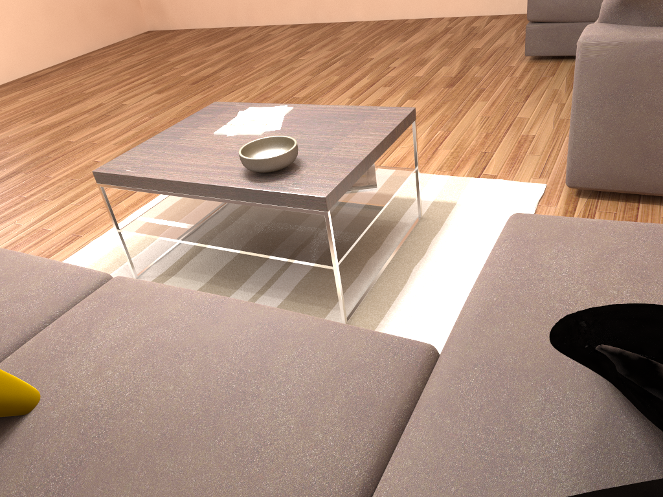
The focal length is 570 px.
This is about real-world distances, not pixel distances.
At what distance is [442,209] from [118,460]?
2086 mm

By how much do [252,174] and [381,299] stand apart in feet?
2.31

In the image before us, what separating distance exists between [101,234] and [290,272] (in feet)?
4.05

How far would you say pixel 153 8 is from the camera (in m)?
8.45

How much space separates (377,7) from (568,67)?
315 centimetres

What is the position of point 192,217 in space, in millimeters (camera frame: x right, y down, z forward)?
(-616, -136, 2546)

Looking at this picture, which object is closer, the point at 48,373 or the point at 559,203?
the point at 48,373

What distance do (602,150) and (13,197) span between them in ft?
11.5

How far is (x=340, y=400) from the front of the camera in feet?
3.69

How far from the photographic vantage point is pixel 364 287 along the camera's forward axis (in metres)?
2.37

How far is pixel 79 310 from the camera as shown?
1529 millimetres

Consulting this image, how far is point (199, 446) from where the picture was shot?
1.06 m

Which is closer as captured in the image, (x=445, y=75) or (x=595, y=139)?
(x=595, y=139)

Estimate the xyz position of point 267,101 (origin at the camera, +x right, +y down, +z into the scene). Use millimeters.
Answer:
(-537, -1221, 4782)

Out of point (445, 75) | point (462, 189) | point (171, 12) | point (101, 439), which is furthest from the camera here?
point (171, 12)

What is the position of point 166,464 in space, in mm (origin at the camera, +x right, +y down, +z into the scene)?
(-297, 389, 1035)

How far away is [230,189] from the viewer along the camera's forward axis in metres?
2.07

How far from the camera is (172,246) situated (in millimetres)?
2872

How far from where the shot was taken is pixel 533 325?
3.99 ft

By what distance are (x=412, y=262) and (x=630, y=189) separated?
1062 mm

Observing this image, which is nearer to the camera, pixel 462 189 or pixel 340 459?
pixel 340 459

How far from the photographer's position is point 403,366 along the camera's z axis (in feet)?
3.91

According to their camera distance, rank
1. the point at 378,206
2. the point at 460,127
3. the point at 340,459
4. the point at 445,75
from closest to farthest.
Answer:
the point at 340,459, the point at 378,206, the point at 460,127, the point at 445,75
